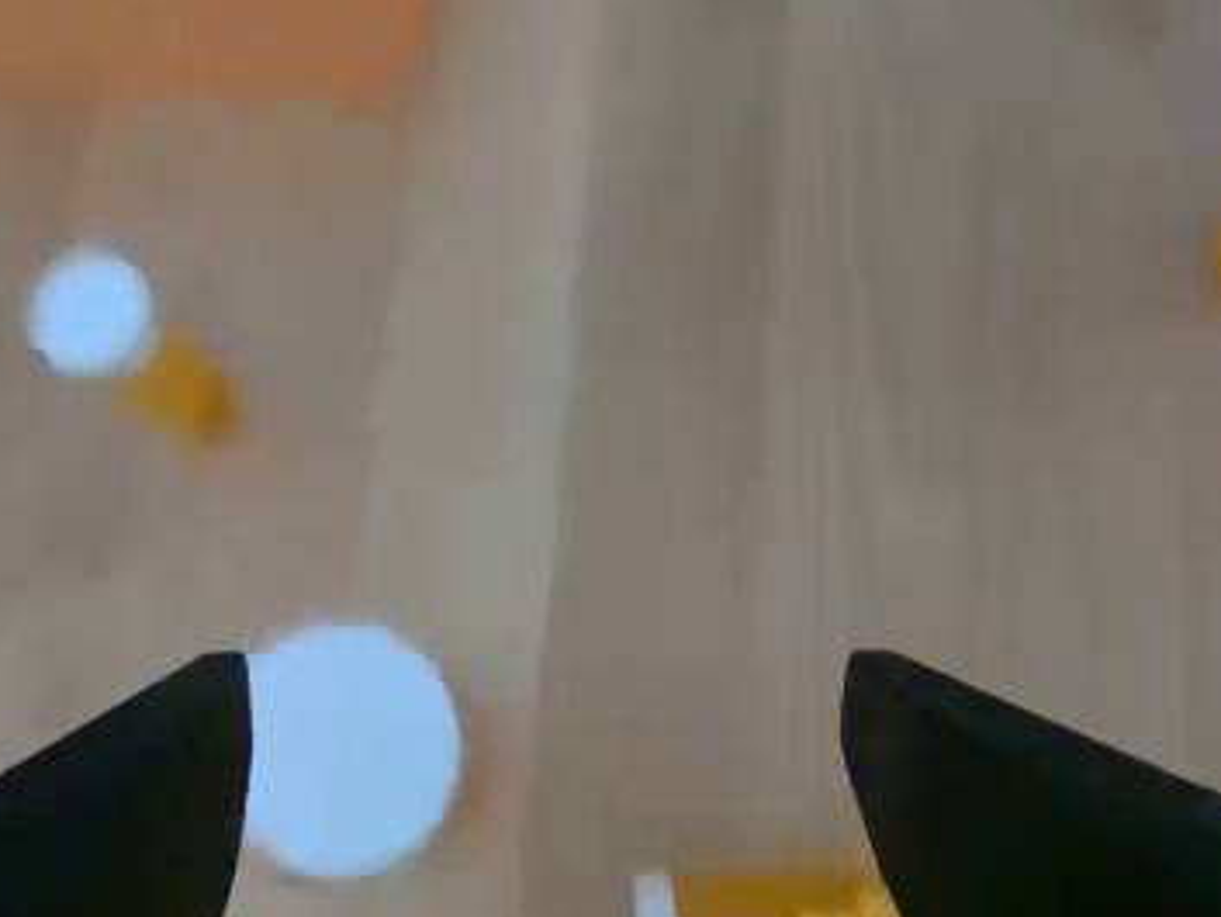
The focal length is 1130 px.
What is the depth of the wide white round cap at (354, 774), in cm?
19.5
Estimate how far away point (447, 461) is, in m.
0.275
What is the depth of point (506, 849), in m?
0.251
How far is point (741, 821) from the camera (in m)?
0.246
